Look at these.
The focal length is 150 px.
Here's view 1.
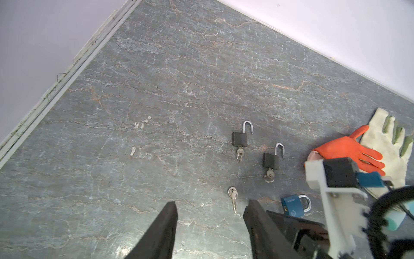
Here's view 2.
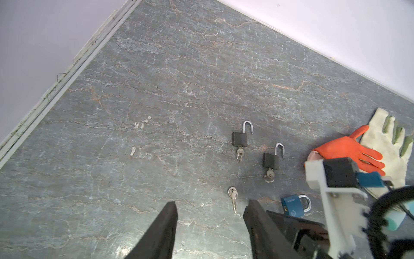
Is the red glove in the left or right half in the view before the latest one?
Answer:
right
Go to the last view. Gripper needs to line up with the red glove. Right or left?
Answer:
right
